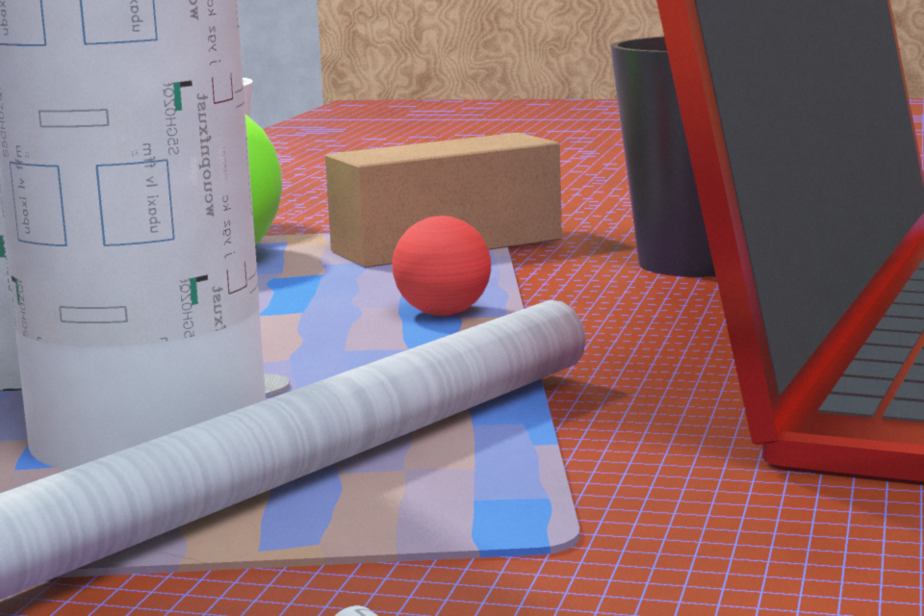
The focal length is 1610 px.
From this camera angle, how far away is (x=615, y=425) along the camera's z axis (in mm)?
517

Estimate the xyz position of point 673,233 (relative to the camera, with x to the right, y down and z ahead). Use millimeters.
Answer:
(92, -32, 701)

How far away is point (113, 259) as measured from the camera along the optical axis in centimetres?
46.8

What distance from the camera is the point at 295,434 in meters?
0.458

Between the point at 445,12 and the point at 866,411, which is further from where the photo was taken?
the point at 445,12

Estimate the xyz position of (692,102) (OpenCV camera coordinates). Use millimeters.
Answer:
(65, -58, 454)

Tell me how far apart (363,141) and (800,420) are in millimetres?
686

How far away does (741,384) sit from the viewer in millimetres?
469

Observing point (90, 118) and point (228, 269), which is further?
point (228, 269)

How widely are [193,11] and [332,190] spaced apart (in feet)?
0.973

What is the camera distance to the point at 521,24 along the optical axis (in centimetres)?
129.6

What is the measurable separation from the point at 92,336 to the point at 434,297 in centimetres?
18.6

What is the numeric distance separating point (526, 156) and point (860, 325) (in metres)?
0.230

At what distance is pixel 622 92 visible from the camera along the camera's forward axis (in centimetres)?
70.1

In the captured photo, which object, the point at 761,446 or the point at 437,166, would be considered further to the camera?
the point at 437,166

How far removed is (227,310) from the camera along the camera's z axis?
0.490 m

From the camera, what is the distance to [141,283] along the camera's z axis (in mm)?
471
